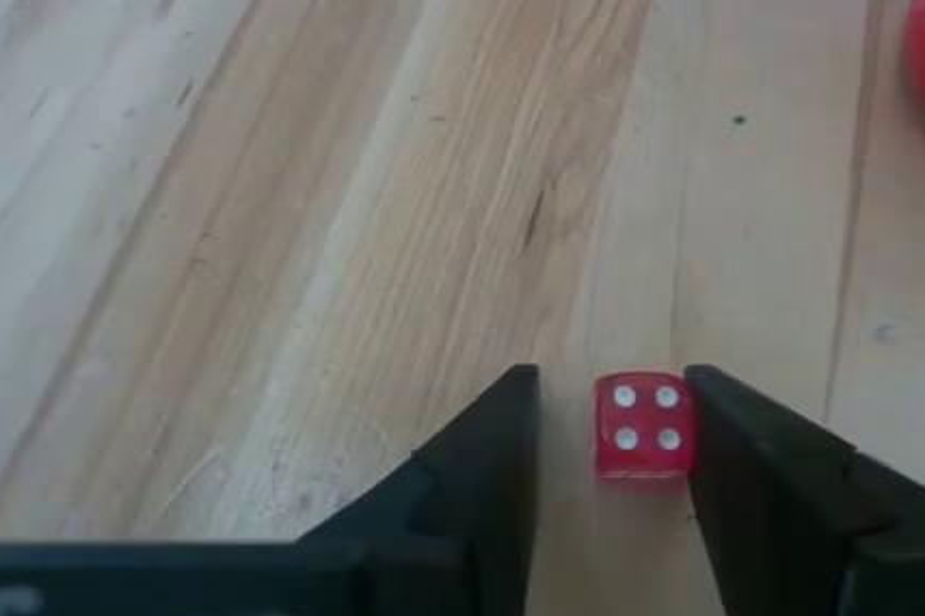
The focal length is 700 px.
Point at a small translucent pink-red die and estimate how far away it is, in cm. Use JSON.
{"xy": [642, 424], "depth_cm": 9.9}
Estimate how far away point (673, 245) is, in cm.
12.1
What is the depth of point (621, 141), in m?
0.128
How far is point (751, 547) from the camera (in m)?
0.079
